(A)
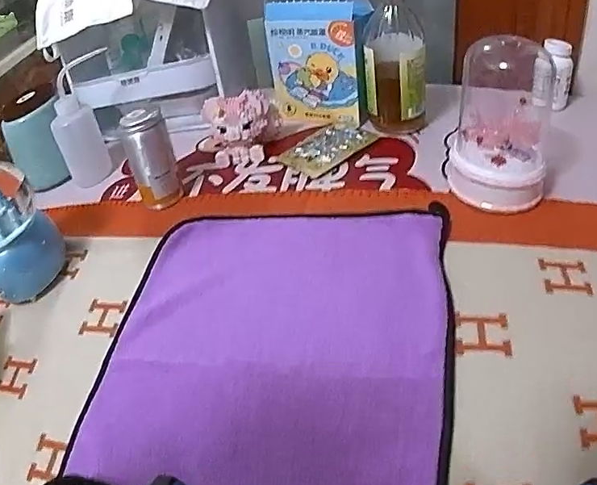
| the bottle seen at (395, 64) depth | 55.6 centimetres. |
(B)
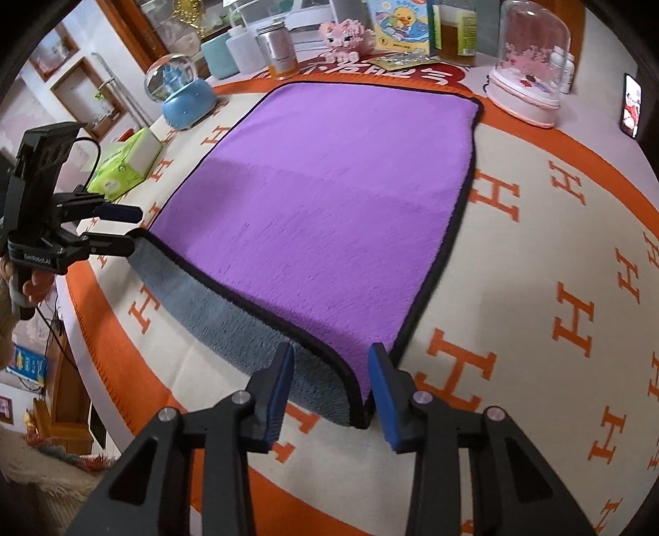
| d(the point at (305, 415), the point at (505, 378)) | 13.0 centimetres. |
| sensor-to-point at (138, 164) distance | 28.5 centimetres. |
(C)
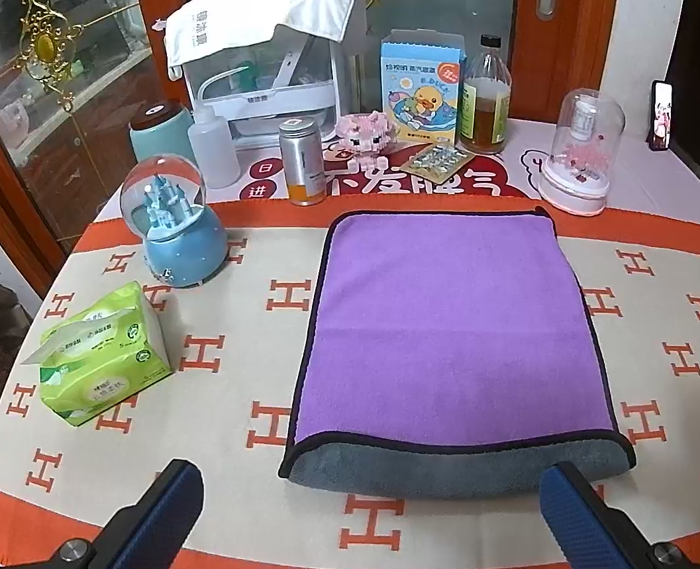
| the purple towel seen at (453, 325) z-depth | 39.1 centimetres. |
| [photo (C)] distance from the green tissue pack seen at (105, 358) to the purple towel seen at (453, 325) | 33.8 centimetres. |
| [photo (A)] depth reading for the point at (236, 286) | 45.0 centimetres. |
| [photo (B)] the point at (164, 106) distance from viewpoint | 28.4 centimetres. |
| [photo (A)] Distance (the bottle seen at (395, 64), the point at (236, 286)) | 32.0 centimetres. |
